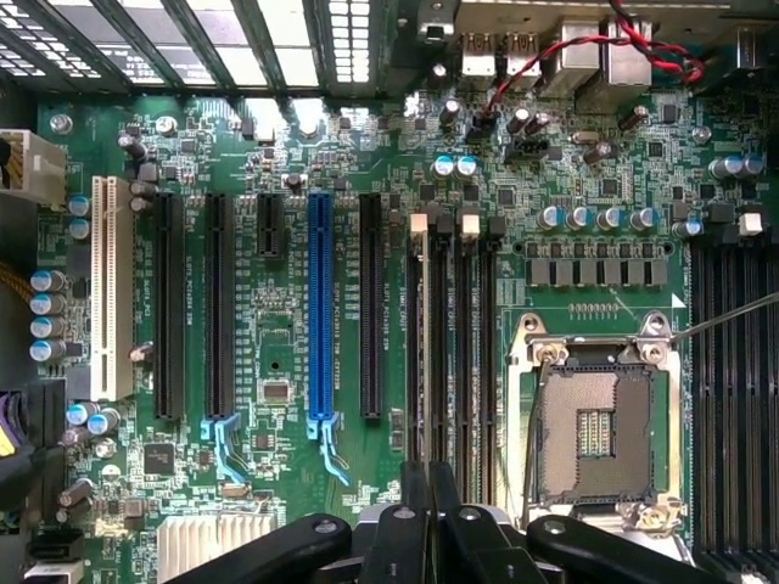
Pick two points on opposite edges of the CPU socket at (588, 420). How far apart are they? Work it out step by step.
Actual size ≈ 7.9 cm
Endpoints: (504, 420), (681, 420)
Size in the image = 681 - 504 = 177 px
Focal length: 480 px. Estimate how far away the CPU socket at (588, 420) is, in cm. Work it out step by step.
Distance from the camera = focal length × actual size / size in the image = 480 × 7.9 / 177 = 21.4 cm
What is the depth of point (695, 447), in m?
0.207
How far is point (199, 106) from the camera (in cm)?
19.8
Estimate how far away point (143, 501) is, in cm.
19.4
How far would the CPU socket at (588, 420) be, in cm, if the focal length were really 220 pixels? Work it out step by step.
Distance from the camera = focal length × actual size / size in the image = 220 × 7.9 / 177 = 9.8 cm
